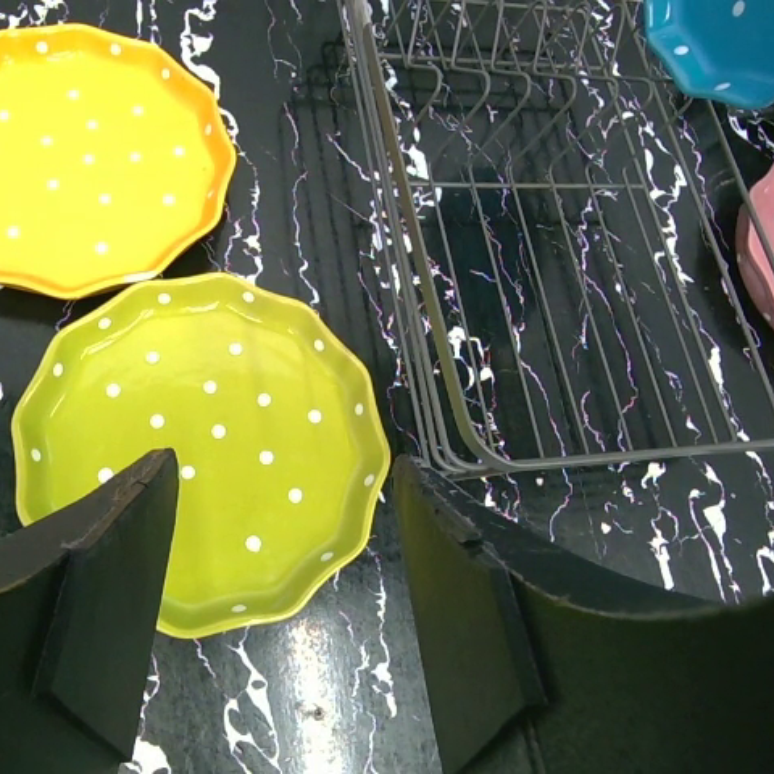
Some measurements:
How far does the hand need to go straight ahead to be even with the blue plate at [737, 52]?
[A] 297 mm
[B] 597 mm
A
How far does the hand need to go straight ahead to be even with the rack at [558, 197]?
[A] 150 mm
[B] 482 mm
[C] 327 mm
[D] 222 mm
C
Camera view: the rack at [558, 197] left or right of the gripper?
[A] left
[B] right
B
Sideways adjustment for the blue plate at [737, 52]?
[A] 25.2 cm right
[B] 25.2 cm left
A
